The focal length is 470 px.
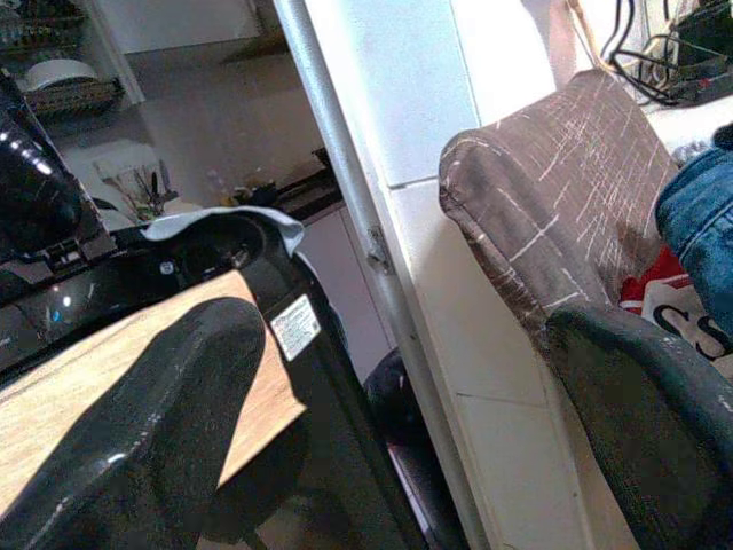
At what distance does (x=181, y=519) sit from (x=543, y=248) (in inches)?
10.41

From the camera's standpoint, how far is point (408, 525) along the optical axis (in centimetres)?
61.2

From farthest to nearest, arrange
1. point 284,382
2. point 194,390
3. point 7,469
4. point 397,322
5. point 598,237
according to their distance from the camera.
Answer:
1. point 397,322
2. point 284,382
3. point 598,237
4. point 7,469
5. point 194,390

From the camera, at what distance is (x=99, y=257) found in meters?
0.611

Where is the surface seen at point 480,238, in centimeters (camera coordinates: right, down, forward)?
(6.8, -2.3, 30.1)

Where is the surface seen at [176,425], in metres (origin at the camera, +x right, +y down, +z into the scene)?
(-0.028, 0.021, 0.066)

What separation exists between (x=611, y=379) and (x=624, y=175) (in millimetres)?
388

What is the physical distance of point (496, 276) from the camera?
0.310 meters

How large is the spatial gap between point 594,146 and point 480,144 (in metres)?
0.170

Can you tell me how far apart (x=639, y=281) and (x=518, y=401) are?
23.1 cm

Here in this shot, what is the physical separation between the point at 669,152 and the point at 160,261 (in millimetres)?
594

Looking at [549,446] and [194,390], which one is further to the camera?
[549,446]

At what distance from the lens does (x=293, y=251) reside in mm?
479

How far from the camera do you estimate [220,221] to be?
0.497 meters

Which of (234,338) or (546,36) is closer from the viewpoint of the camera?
(234,338)

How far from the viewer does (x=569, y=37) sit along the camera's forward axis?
543mm

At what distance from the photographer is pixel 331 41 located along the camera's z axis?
1.443ft

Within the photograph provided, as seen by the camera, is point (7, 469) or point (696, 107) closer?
point (7, 469)

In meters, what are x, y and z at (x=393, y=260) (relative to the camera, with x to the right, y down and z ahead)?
(0.021, -0.016, 0.510)

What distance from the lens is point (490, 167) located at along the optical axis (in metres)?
0.289

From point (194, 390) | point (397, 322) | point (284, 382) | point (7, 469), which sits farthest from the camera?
point (397, 322)

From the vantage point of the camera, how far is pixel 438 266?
484 mm

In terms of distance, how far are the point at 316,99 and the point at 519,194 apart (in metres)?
0.260
